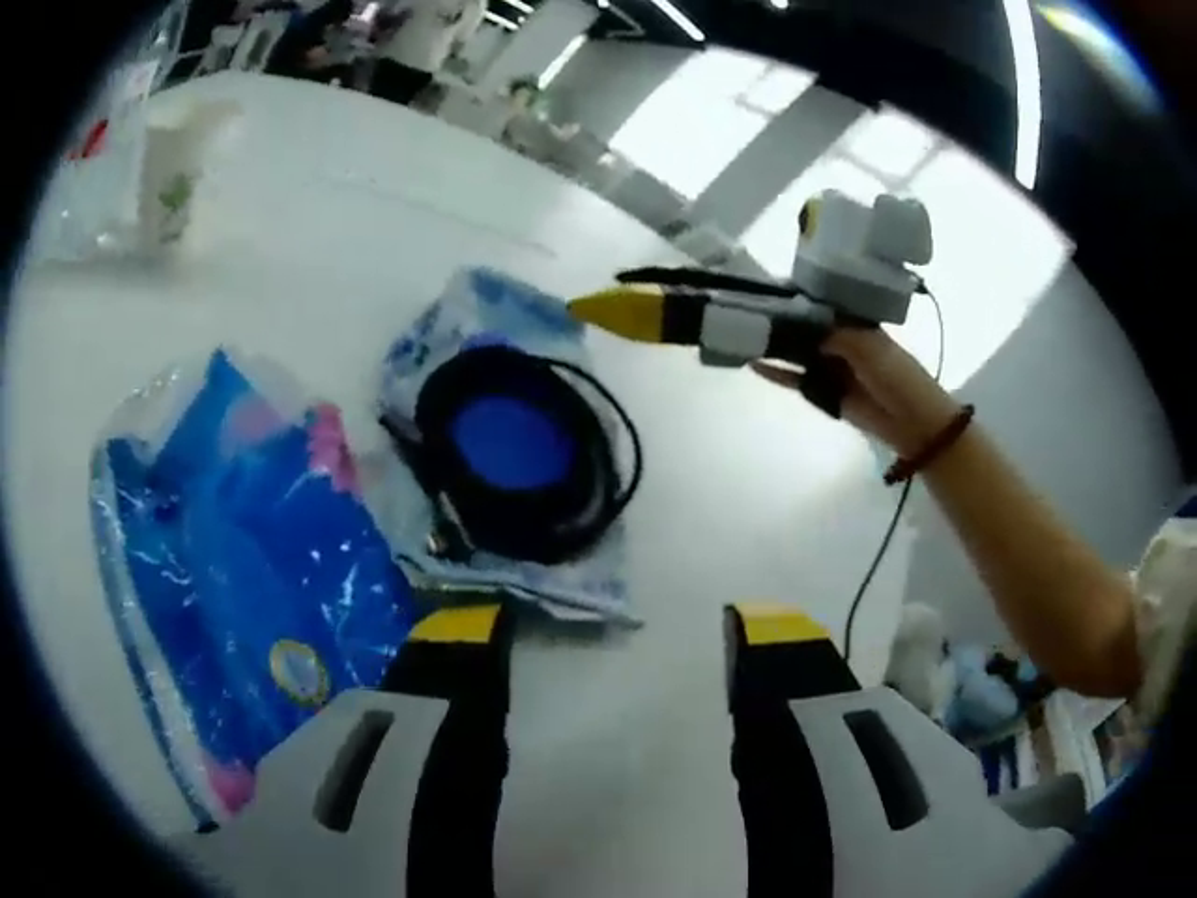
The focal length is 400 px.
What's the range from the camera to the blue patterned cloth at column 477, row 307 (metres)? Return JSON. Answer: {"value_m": 0.215}
